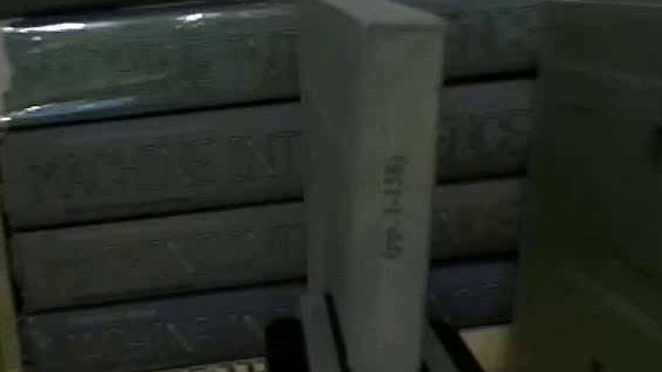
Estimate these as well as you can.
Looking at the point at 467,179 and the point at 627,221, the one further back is the point at 467,179.
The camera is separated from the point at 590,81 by 30.4 cm.
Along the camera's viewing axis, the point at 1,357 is 34.8 cm out.
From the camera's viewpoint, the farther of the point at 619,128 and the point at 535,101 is the point at 535,101.
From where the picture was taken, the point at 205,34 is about 32.0 cm away.
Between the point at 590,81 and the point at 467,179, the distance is 7.6 cm.
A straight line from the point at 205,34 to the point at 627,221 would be 16.6 cm long.
